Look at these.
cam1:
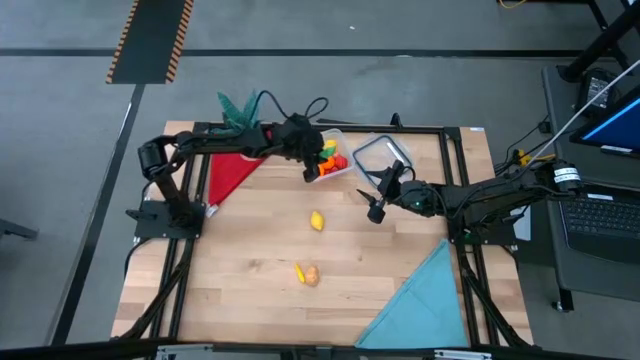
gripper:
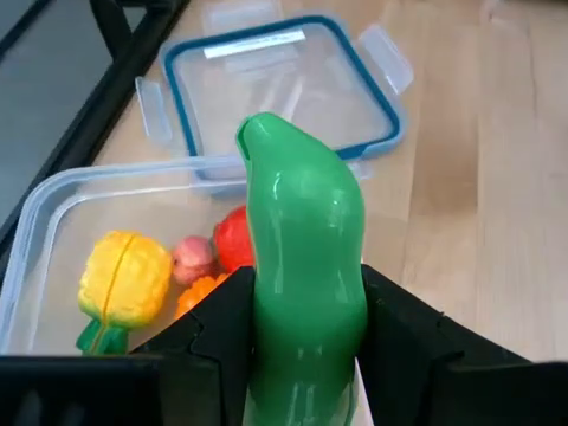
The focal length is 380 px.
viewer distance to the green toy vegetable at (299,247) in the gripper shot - 8 centimetres
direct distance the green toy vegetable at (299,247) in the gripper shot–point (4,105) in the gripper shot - 182 centimetres
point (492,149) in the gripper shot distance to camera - 31 centimetres
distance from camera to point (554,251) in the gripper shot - 27 centimetres
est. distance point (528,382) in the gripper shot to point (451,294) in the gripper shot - 22 centimetres
